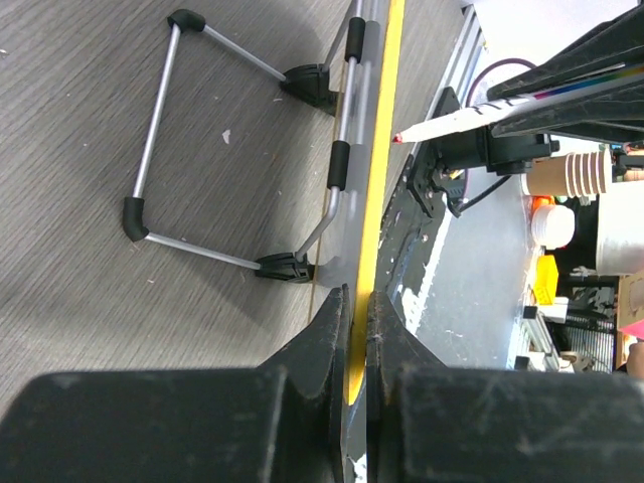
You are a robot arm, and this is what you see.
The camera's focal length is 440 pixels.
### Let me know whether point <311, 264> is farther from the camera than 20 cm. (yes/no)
yes

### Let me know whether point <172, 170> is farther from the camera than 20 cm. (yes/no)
yes

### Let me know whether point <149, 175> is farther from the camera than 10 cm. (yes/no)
yes

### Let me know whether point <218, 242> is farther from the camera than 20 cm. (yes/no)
yes

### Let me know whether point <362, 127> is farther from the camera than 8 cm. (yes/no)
yes

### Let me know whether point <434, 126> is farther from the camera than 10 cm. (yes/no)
yes

